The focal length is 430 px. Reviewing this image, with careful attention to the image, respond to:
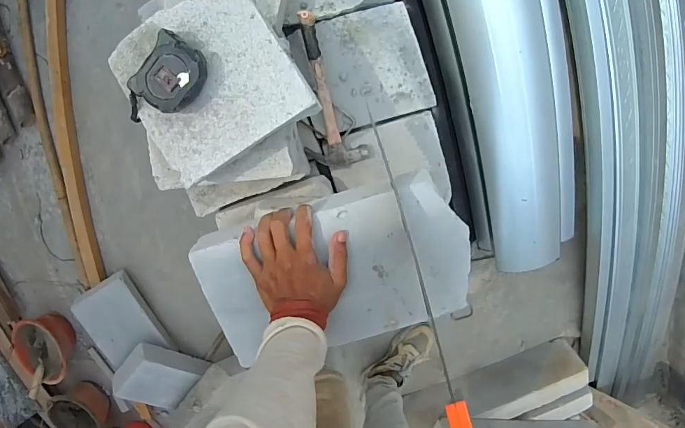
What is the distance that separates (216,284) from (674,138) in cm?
102.3

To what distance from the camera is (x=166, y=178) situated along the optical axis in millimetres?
595

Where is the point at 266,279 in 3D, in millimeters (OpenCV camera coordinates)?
(-98, 83, 542)

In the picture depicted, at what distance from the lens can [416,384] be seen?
132.2 cm

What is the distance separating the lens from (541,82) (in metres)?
0.747

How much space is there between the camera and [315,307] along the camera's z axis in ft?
1.756

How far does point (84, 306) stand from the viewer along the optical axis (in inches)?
44.41

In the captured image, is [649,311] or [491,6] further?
[649,311]

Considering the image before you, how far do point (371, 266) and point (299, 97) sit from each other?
0.239 meters

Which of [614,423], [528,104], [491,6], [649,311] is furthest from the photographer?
[614,423]

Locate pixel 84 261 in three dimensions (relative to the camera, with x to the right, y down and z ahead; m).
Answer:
(-0.800, 0.135, 1.158)

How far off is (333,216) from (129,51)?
1.137 ft

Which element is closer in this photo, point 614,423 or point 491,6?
point 491,6

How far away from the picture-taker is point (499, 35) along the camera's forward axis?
2.230 ft

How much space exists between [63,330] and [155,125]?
46.30 inches

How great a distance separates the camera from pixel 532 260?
1009 mm

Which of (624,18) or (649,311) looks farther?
(649,311)

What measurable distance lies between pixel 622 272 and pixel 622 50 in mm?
609

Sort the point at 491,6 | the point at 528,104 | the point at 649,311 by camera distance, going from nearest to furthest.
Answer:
the point at 491,6
the point at 528,104
the point at 649,311

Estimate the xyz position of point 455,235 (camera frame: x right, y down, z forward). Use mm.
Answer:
(151, 28, 561)

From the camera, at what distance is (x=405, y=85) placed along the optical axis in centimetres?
71.6

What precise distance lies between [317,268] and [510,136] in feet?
1.675

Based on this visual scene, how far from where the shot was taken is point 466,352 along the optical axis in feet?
4.259
